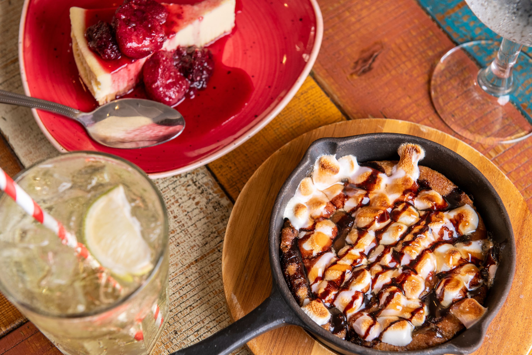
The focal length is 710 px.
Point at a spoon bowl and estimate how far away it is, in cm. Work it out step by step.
Location: (133, 123)
Edges: (79, 121), (184, 123)
Size in the image = √((184 − 79)² + (123 − 121)²) = 105 px
Real size ≈ 6.5 cm
Distance from the camera = focal length × real size ÷ size in the image = 710 × 6.5 ÷ 105 = 44.0 cm
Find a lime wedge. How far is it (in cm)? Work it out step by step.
Location: (116, 235)
Edges: (100, 196), (131, 278)
Size in the image = √((131 − 100)² + (278 − 196)²) = 88 px
Real size ≈ 4.2 cm
Distance from the camera = focal length × real size ÷ size in the image = 710 × 4.2 ÷ 88 = 33.9 cm
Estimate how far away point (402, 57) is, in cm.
48.2
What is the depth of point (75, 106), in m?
0.447
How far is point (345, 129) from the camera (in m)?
0.443
